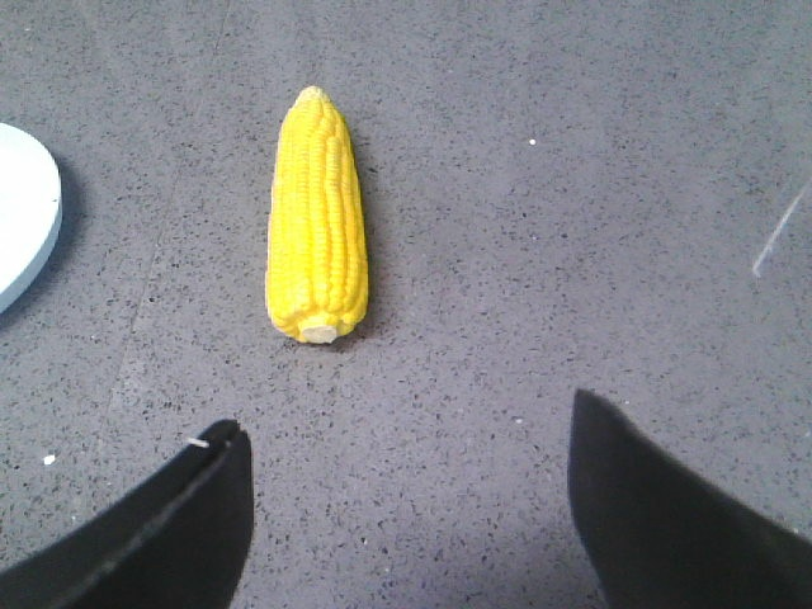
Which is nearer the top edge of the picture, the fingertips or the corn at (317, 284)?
The corn at (317, 284)

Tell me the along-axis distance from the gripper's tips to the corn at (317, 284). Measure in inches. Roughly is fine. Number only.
7

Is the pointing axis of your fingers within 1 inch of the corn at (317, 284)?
No

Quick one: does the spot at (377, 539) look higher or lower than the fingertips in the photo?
Lower

